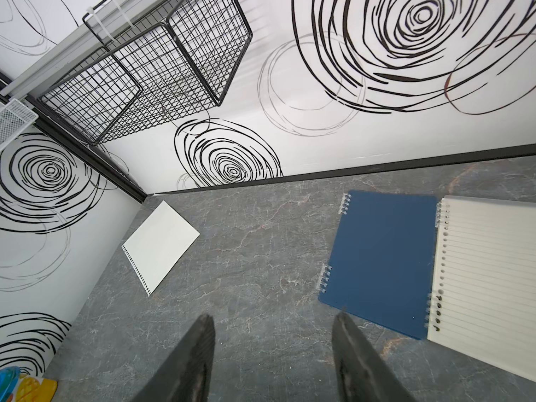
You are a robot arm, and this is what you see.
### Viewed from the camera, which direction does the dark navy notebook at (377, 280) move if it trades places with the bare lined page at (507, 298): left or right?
Right.

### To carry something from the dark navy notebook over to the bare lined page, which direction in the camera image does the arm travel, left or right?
Right.

